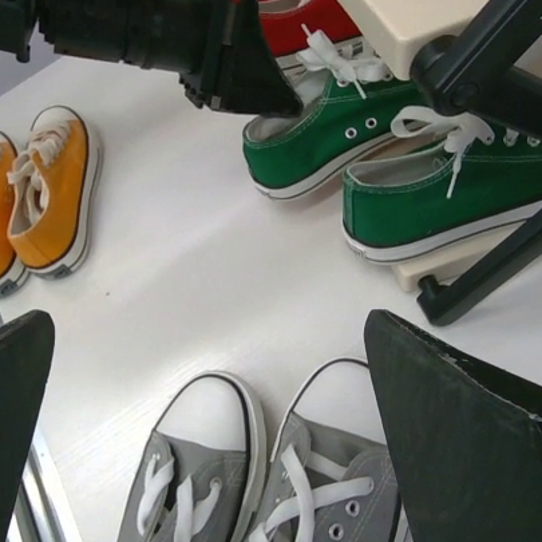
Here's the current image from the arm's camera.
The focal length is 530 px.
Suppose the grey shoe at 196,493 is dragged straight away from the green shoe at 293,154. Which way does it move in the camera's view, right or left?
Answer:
left
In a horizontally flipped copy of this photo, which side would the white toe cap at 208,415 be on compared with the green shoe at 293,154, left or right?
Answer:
right
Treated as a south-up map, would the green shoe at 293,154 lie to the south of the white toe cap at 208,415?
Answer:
yes
